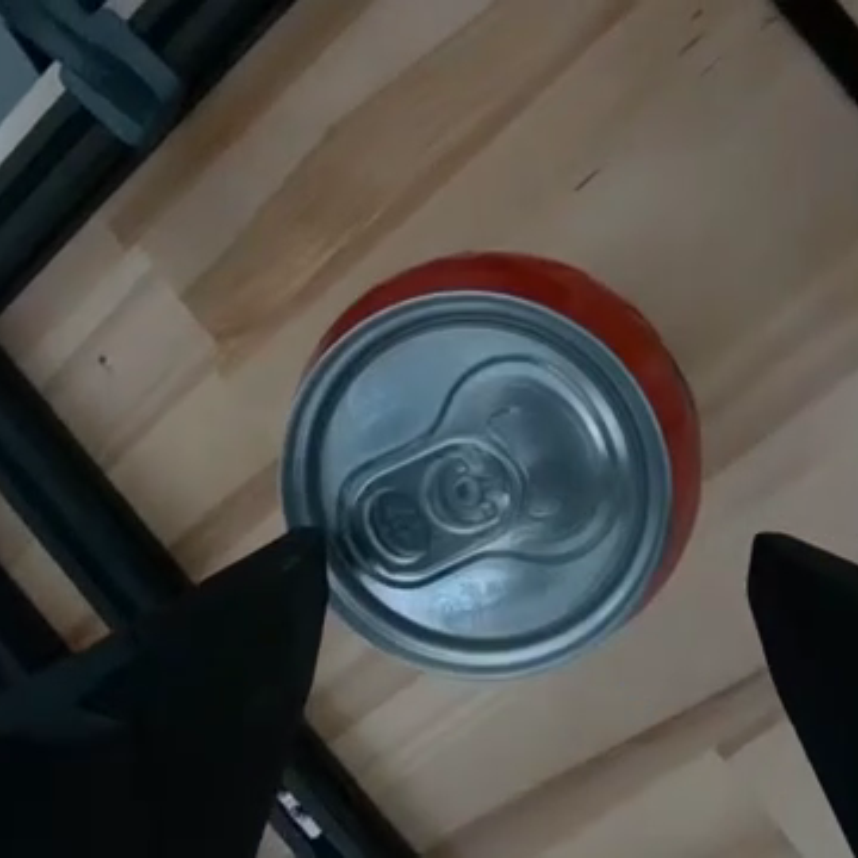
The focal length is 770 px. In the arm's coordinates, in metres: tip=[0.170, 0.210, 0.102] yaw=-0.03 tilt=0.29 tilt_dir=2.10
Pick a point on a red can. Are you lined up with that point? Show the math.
Red can: at (477, 480)
Where the gripper would land: (548, 570)
Gap right in the picture ≈ -0.009 m
Gap up in the picture ≈ 0.015 m
Picture right, in the arm's axes = (cos(yaw), sin(yaw)) = (cos(-0.03), sin(-0.03)) = (1.000, -0.030)
Picture up, in the arm's axes = (-sin(yaw), cos(yaw)) = (0.030, 1.000)
Move = gap right * picture right + gap up * picture up = -0.009 * (1.000, -0.030) + 0.015 * (0.030, 1.000) = (-0.009, 0.015) m
Target = tip + move = (0.170, 0.210) + (-0.009, 0.015) = (0.161, 0.225) m
Length of the move = sqrt((-0.009)^2 + 0.015^2) = 0.017 m
Lined up (within 0.02 m)? 0.017 < 0.02, so yes
